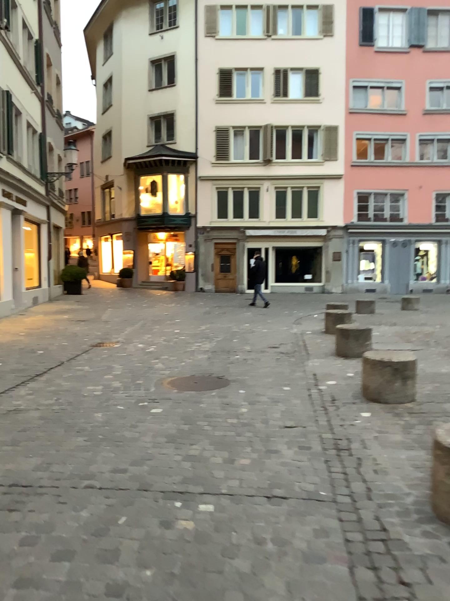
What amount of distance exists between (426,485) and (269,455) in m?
0.99

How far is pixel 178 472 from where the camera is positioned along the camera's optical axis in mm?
3062

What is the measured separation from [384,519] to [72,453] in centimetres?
202

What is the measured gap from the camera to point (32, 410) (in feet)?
14.2

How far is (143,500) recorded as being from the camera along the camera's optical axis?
2.69 m

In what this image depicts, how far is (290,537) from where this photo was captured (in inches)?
92.7

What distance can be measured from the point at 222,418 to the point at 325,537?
1.86 metres

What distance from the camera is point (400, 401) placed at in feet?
14.9

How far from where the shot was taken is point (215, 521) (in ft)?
8.16

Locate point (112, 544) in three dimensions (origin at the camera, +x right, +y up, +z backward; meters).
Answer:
(-0.51, -1.14, -2.26)

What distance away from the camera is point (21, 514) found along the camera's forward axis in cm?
253

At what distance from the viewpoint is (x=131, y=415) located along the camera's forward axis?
4.17 m

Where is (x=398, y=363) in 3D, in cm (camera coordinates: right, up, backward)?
(166, -66, -471)

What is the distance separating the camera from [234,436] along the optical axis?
12.1 feet

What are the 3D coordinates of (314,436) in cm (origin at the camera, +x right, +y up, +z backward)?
(68, -107, -371)
